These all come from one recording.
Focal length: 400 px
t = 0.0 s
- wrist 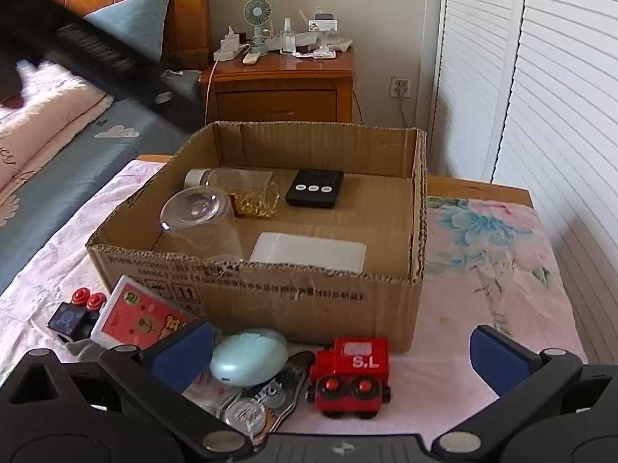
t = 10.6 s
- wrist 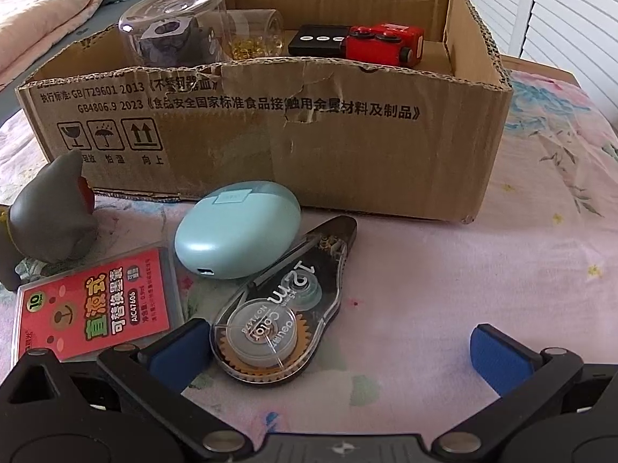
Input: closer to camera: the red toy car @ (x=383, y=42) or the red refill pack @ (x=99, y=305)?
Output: the red refill pack
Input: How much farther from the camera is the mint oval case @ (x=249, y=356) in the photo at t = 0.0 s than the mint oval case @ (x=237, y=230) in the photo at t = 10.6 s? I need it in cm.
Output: 9.7 centimetres
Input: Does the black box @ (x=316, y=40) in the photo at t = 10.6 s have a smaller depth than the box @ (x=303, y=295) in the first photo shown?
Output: no
